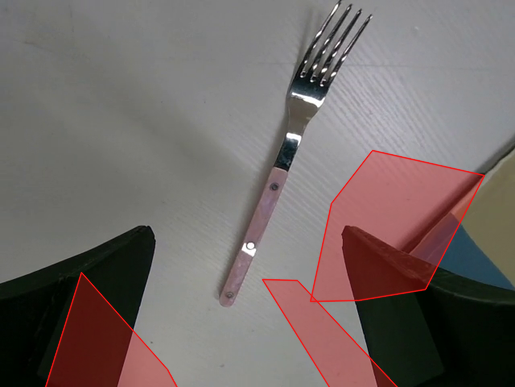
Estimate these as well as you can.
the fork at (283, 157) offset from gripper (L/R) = right 22 mm
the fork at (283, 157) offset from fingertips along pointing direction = 67 mm
